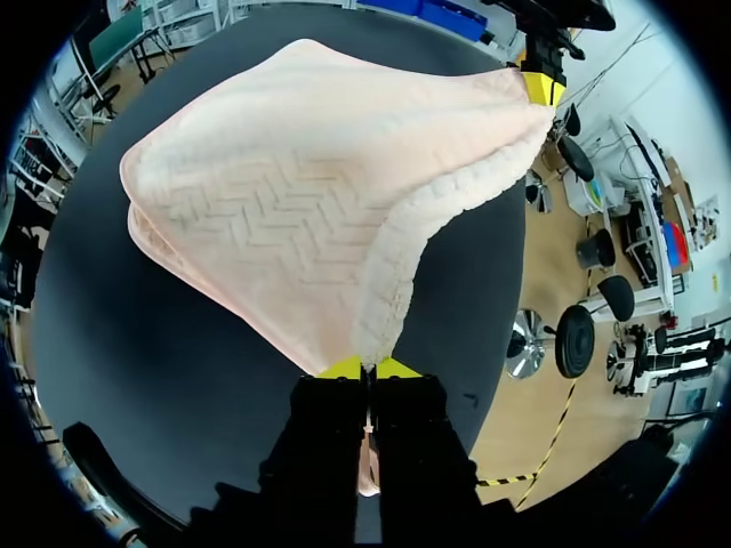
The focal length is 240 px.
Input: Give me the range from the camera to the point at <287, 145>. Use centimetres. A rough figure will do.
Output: 18 cm
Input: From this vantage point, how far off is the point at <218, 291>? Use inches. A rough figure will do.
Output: 6 in
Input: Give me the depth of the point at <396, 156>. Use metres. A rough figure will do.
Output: 0.18 m
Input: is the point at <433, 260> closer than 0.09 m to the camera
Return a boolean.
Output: false
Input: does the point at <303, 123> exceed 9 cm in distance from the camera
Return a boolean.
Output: true
